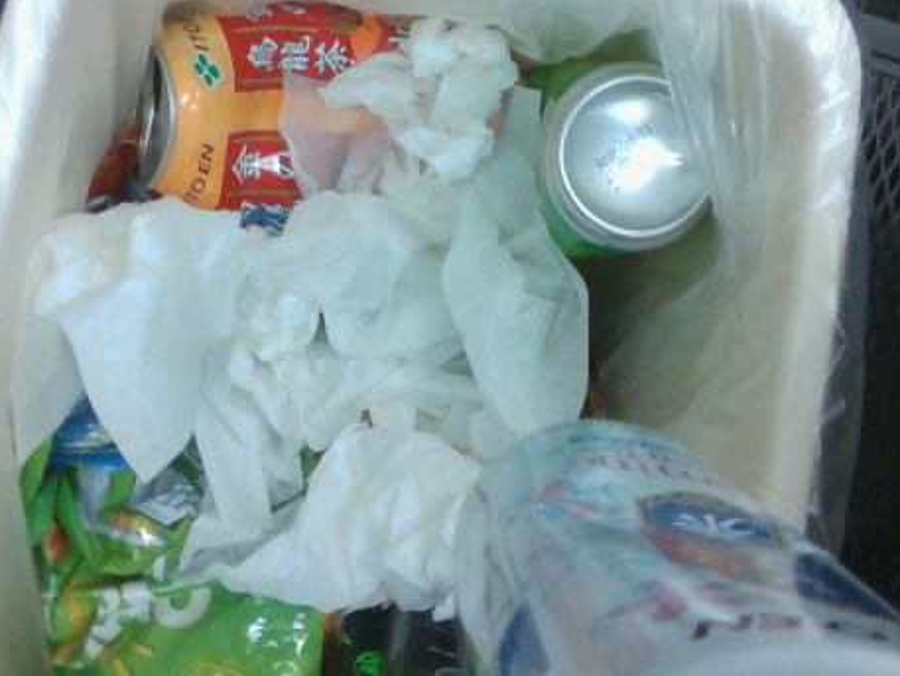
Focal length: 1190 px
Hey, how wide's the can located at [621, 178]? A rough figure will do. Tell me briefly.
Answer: About 0.04 metres, judging by the image.
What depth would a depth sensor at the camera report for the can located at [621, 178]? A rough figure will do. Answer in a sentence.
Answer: It's roughly 0.34 metres from the lens.
